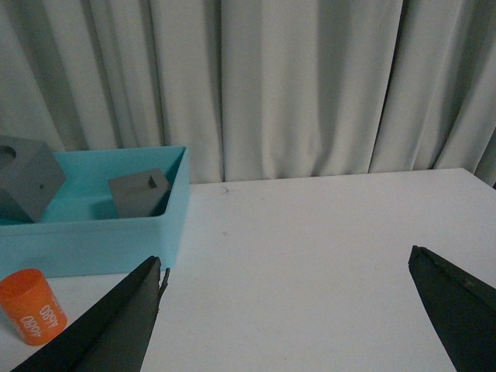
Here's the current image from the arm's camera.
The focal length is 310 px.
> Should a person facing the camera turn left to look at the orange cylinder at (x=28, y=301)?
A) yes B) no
B
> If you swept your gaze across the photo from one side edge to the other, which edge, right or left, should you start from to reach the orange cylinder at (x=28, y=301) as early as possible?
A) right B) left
B
